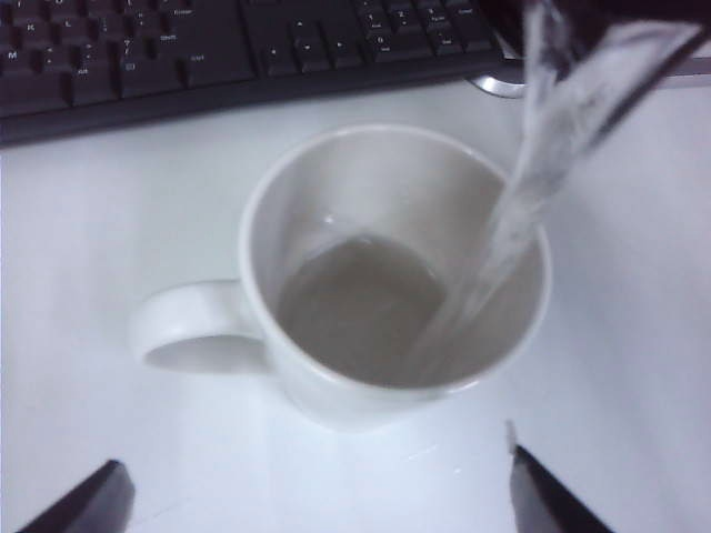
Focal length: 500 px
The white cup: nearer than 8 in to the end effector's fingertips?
yes
